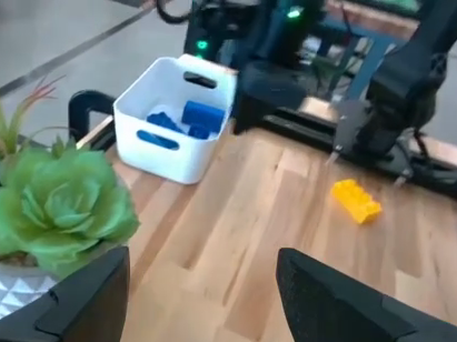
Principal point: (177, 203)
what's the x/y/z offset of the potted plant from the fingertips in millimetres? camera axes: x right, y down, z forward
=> (-94, -13, 111)
